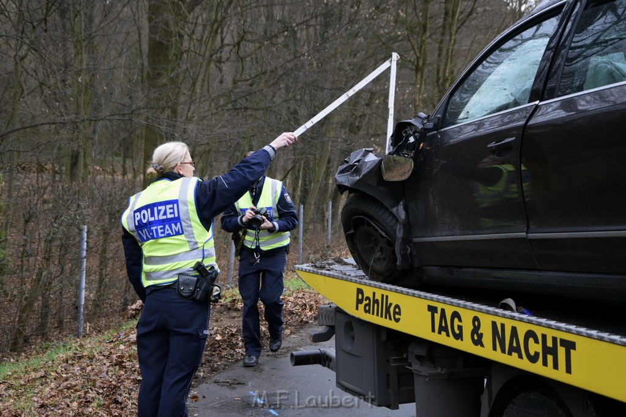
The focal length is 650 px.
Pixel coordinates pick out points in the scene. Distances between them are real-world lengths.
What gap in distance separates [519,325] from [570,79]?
122 cm

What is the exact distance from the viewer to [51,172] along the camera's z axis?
1042 centimetres

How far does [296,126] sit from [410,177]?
10091mm

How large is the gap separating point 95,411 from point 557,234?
3898 millimetres

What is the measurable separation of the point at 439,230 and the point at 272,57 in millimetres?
11305

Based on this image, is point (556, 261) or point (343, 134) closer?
point (556, 261)

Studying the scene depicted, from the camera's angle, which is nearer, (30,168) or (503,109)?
(503,109)

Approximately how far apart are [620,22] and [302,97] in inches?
485

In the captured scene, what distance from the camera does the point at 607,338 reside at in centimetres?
237

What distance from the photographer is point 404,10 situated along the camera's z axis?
16469mm

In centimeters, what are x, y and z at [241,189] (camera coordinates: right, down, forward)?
(-45, -12, 409)

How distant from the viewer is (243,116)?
13719 millimetres

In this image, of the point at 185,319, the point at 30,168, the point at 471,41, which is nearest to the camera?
the point at 185,319

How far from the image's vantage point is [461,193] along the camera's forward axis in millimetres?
3648

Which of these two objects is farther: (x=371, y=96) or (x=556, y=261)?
(x=371, y=96)

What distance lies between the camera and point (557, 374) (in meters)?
2.60

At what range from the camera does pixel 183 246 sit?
4031 mm

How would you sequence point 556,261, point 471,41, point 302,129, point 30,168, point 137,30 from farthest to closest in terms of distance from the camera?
point 471,41 > point 137,30 > point 30,168 > point 302,129 > point 556,261

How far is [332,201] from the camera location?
84.0ft

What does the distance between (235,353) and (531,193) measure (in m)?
4.79

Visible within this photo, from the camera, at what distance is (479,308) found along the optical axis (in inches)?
121

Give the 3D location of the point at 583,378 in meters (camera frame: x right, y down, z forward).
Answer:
(1.03, 0.65, 2.47)

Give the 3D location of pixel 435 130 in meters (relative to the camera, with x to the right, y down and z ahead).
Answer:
(0.76, -0.49, 4.05)
